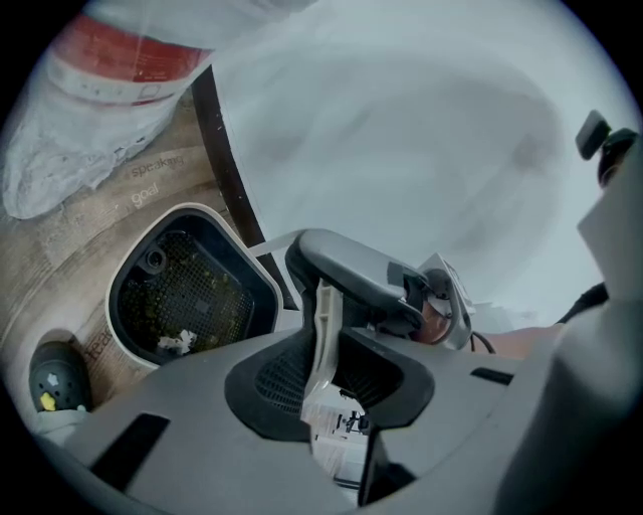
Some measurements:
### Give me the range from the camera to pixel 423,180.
25.0 cm

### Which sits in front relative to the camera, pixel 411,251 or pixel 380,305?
pixel 380,305

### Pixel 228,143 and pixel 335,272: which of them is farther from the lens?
pixel 228,143

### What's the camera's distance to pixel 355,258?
9.4 cm

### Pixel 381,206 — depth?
29.1 cm

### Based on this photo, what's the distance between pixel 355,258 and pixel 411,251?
30.6 cm

